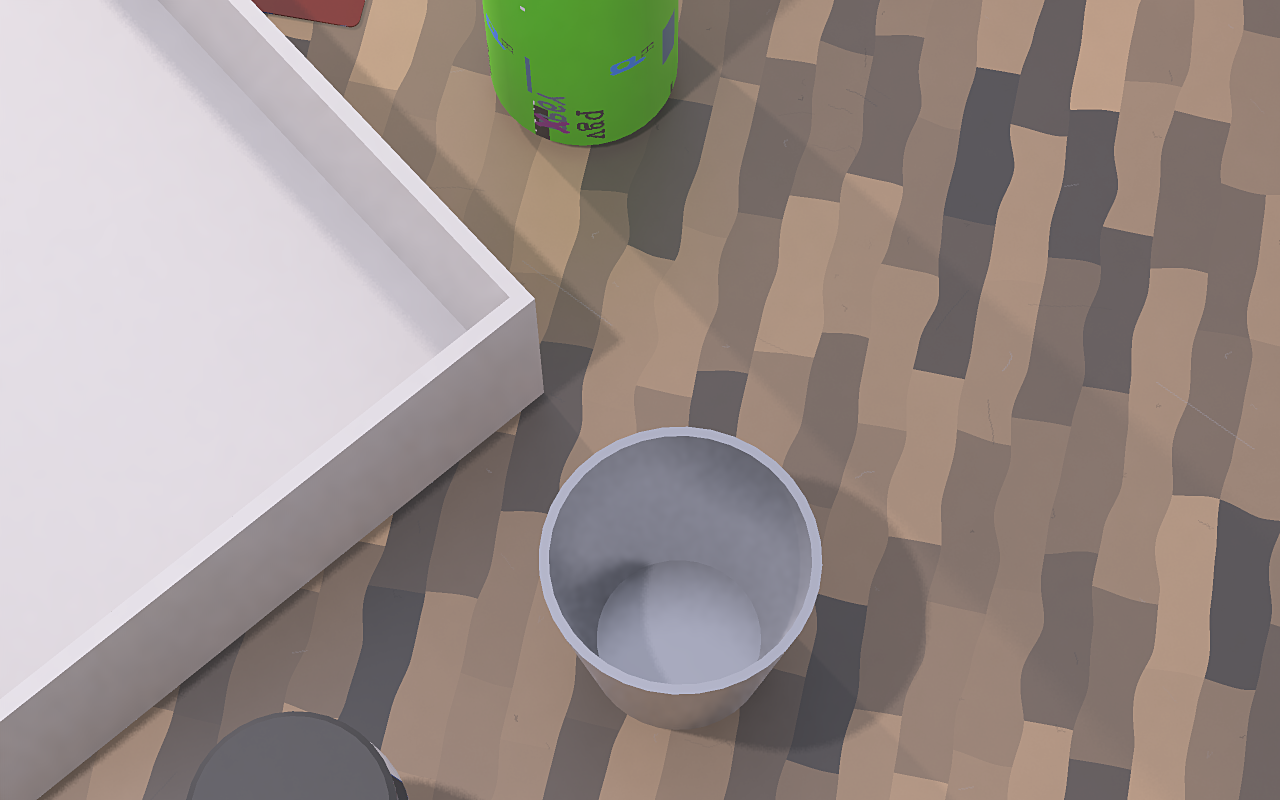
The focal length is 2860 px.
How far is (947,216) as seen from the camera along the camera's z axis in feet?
3.21

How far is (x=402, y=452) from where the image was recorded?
90.3 cm

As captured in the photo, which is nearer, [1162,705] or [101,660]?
[101,660]

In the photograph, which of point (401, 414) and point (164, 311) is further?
point (164, 311)

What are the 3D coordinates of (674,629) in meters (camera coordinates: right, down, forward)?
(0.011, 0.074, 0.918)

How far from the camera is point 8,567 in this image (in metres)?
0.93

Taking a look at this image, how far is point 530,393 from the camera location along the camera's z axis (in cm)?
94.6

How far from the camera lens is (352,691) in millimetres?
915

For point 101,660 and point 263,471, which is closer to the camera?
point 101,660

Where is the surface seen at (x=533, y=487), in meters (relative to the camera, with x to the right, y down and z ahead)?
(-0.035, 0.029, 0.942)

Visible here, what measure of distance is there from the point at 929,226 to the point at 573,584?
192 millimetres

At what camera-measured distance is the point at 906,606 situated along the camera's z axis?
925mm

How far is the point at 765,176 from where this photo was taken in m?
0.98

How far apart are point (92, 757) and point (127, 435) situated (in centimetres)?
10.9

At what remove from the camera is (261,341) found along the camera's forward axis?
3.147 ft

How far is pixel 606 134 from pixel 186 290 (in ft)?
0.50

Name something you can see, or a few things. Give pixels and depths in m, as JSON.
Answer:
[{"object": "cup", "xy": [680, 571], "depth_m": 0.926}]

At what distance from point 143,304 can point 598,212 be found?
157 millimetres
